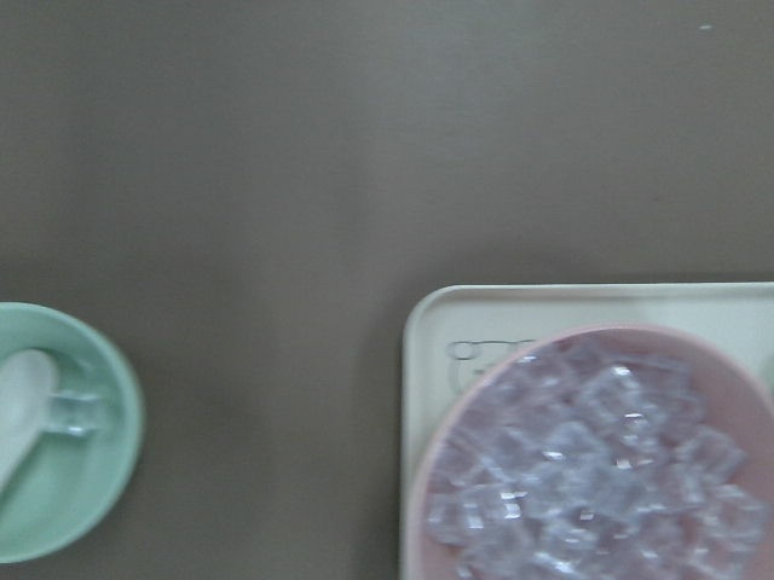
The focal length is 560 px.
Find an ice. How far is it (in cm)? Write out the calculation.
Position in the image: (710, 450)
Edges: (690, 438), (736, 471)
Apparent size = √((736 - 690)² + (471 - 438)²) = 57 px
Real size ≈ 2.9 cm
Depth = focal length × real size / apparent size = 560 × 2.9 / 57 = 28.5 cm
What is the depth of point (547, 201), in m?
0.369
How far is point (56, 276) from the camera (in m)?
0.346
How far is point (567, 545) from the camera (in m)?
0.306
